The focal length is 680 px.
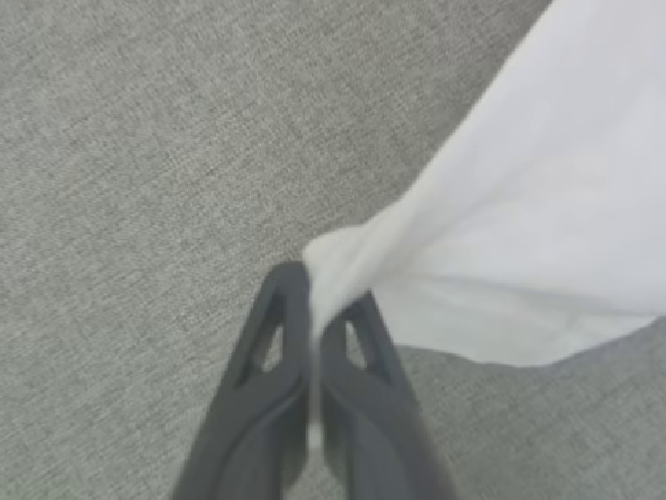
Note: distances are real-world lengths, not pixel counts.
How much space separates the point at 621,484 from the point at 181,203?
131 mm

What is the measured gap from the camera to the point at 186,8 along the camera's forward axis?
0.618 feet

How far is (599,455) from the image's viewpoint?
16.2 centimetres

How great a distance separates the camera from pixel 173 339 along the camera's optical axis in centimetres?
17.3

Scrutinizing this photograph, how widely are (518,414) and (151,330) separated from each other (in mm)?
94

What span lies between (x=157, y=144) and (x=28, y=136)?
38mm

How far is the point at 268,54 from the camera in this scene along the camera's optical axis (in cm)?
18.3

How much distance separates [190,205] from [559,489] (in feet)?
0.384

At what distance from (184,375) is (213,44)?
0.090 metres

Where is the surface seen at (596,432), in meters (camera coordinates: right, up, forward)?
(0.064, -0.044, 0.163)

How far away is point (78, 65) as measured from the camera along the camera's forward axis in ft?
0.619

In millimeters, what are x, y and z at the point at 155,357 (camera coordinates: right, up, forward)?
(-45, -28, 172)

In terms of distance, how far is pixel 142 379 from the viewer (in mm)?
172

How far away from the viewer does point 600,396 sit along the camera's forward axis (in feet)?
0.536

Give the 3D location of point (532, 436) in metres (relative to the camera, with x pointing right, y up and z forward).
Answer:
(0.048, -0.045, 0.163)

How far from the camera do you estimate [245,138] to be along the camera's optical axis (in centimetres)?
18.0

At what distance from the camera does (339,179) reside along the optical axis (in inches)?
6.90

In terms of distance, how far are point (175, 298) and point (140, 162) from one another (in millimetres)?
39
